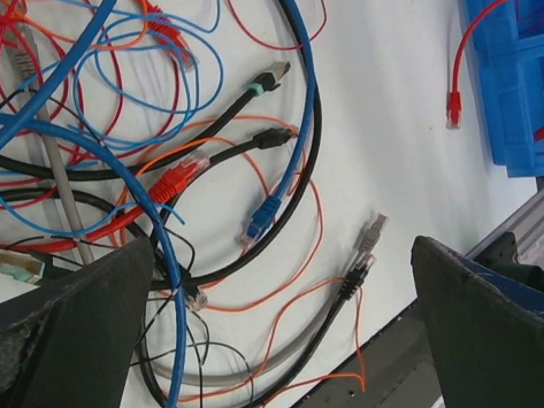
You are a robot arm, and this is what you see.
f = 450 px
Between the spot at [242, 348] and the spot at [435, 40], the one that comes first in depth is the spot at [242, 348].
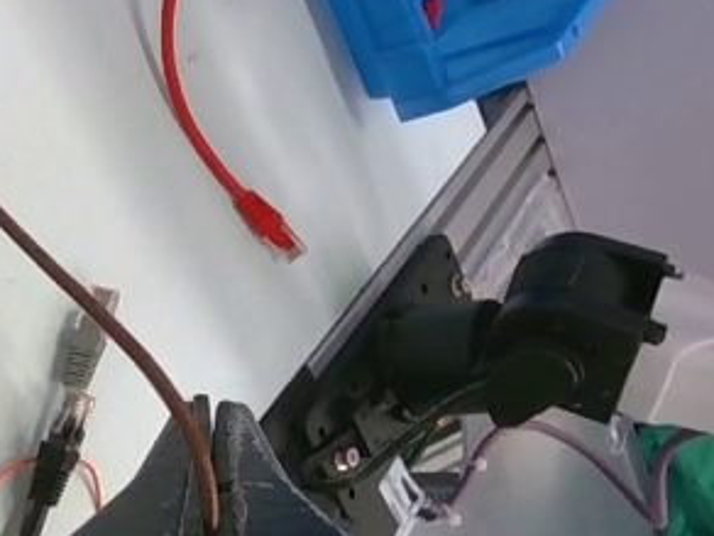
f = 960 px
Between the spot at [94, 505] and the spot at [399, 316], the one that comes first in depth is the spot at [94, 505].
